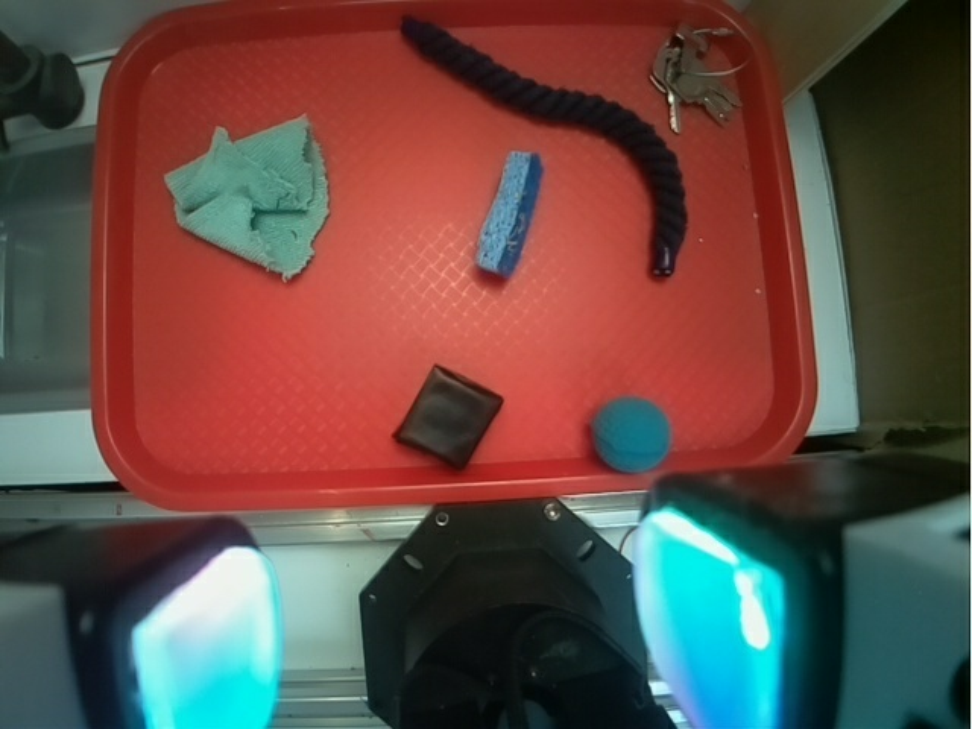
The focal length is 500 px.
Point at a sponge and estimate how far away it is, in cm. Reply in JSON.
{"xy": [512, 213], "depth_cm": 25.8}
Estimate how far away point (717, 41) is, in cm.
29.3
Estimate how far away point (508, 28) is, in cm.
29.2
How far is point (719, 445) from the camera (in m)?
0.280
